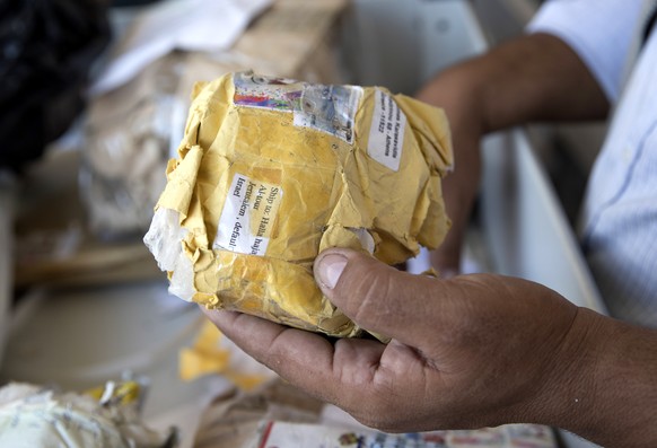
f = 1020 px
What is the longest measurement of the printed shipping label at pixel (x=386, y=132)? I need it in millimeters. approx. 37 millimetres
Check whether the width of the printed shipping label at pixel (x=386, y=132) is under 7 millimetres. no
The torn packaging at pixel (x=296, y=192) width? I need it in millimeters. approx. 130 millimetres
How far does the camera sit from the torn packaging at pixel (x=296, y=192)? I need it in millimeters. approx. 461 millimetres
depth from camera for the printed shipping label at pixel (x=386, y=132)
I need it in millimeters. approx. 496 millimetres
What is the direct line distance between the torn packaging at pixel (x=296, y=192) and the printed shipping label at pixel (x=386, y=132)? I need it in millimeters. approx. 63 millimetres
